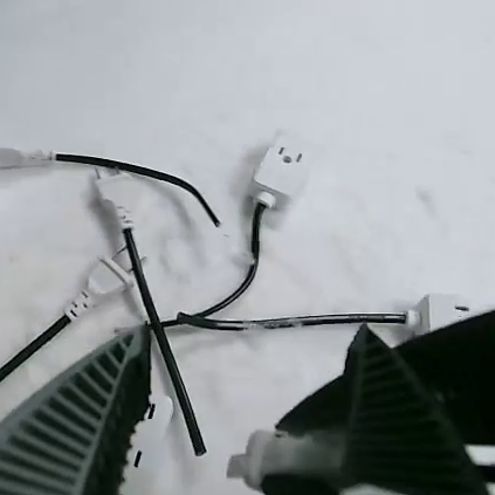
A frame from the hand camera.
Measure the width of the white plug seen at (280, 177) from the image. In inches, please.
About 1.1 inches.
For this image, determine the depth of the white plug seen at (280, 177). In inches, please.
About 12.5 inches.
